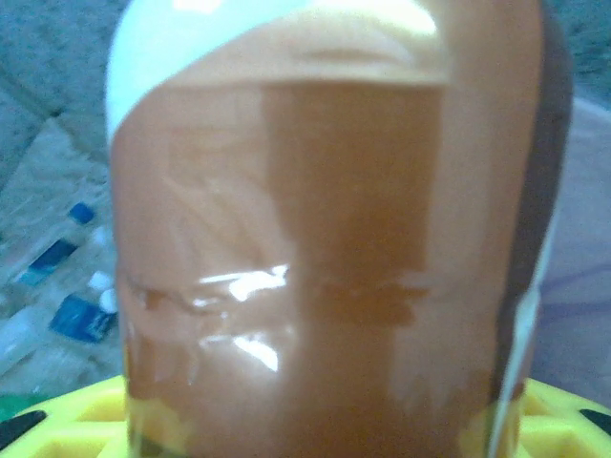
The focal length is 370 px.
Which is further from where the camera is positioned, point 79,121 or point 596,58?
point 79,121

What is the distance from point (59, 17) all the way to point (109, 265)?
34.6cm

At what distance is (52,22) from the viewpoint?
0.516 m

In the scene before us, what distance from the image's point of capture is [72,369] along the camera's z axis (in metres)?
0.509

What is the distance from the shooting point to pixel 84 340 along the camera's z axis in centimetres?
47.8

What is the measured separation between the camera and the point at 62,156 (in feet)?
2.243

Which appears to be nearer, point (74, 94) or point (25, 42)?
point (25, 42)

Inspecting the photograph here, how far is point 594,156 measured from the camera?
18.9 centimetres

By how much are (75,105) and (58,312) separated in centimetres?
44.4

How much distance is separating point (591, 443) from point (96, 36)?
646mm

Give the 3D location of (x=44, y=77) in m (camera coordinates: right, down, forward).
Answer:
(-0.470, -0.272, 0.661)

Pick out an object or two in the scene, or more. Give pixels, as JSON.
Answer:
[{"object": "orange bottle", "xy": [325, 248]}]

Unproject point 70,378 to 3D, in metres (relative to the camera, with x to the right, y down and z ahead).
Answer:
(-0.324, 0.204, 0.505)

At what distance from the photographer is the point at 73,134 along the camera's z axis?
702 millimetres

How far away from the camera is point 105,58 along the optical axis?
0.557 m

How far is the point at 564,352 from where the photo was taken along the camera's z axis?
0.274 metres

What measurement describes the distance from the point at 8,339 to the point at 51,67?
441mm

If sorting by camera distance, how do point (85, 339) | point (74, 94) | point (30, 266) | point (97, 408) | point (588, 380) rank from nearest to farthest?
point (97, 408)
point (588, 380)
point (85, 339)
point (30, 266)
point (74, 94)
